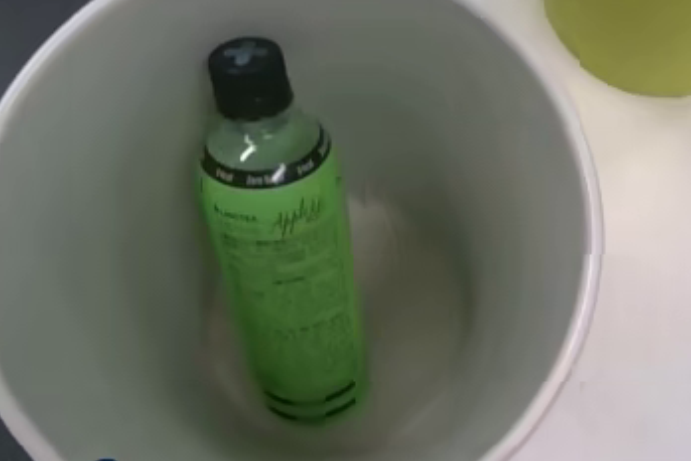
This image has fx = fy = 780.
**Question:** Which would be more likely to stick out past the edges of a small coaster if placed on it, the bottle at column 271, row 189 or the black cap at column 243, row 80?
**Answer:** The bottle

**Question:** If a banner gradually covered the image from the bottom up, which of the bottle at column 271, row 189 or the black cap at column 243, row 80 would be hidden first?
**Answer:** The bottle

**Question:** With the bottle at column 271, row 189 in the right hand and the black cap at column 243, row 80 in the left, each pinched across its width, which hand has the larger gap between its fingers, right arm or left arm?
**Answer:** Right arm

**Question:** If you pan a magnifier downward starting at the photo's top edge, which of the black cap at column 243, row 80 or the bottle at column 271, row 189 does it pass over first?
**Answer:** The black cap

